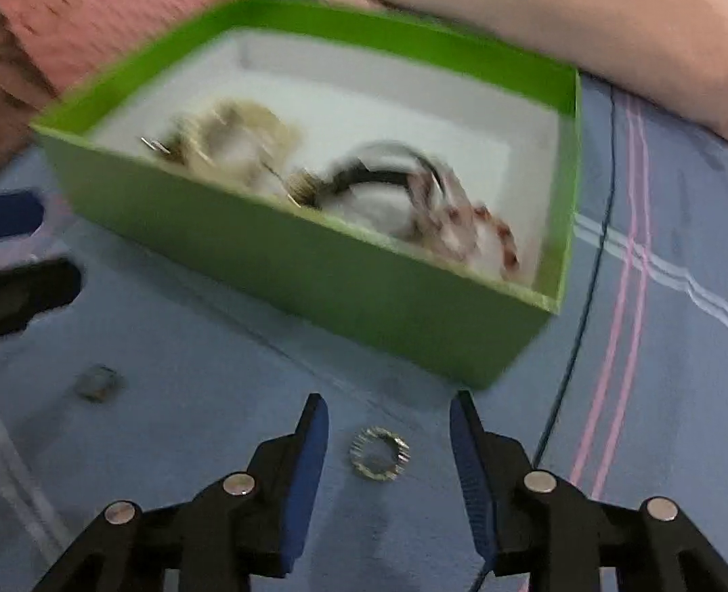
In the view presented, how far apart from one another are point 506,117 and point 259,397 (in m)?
0.248

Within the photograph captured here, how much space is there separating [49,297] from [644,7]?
515mm

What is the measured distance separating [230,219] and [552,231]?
0.138 metres

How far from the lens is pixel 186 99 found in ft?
0.917

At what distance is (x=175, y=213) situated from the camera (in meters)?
0.166

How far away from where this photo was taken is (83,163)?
0.167 meters

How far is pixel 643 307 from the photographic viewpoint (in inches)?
8.31

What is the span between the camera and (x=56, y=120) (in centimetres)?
17.7

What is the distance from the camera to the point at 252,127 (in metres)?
0.255

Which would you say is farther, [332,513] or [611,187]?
[611,187]

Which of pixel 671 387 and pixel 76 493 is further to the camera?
pixel 671 387

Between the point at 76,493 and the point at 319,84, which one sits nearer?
the point at 76,493

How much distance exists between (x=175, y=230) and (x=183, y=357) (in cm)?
5.9

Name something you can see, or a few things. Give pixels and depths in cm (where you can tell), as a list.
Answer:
- red-and-pink bead bracelet (483, 234)
- sparkly ring (378, 453)
- green box (303, 264): 15.7 cm
- silver bangle (412, 150)

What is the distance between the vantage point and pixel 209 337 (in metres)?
0.186

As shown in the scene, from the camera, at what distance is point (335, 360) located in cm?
18.5

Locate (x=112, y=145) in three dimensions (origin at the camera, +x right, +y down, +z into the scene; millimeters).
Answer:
(-171, -101, 230)

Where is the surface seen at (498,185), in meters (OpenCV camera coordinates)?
(0.086, -0.072, 0.254)
